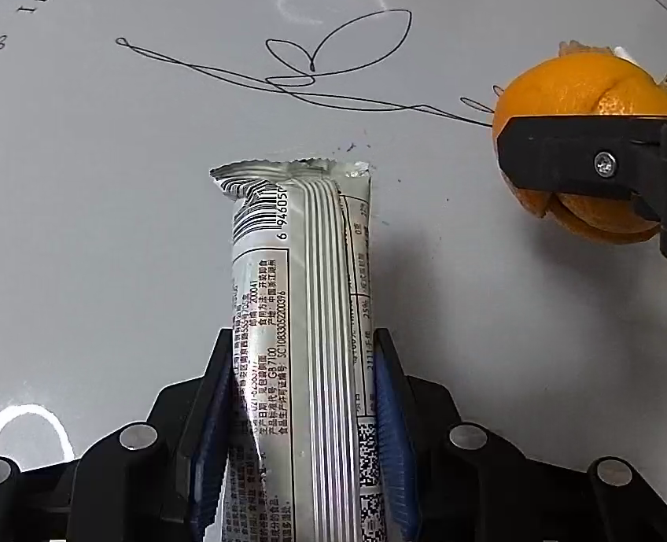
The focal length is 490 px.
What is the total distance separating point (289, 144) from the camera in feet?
0.689

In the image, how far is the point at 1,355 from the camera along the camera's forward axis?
0.503 ft

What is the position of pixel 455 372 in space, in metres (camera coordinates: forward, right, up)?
(0.173, 0.045, -0.038)

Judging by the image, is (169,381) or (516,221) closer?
(169,381)

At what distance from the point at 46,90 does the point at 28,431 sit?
0.174 meters

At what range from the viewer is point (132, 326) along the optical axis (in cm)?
16.6

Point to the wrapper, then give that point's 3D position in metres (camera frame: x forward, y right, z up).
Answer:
(304, 412), at (0.098, -0.006, -0.029)

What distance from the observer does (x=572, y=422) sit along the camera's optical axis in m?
0.168

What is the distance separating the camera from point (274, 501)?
9.0 centimetres

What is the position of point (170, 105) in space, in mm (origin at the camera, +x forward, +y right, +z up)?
(214, -78, 79)

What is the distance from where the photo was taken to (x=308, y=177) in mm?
122

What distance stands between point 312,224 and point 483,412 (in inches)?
3.98

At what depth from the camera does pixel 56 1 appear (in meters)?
0.247

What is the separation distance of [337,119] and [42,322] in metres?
0.157

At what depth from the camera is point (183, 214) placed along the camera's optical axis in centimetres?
18.9

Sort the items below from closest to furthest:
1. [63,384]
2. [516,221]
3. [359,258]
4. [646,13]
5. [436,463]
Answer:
[436,463] → [359,258] → [63,384] → [516,221] → [646,13]

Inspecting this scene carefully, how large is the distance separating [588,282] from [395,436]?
0.502 feet

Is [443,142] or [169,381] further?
[443,142]
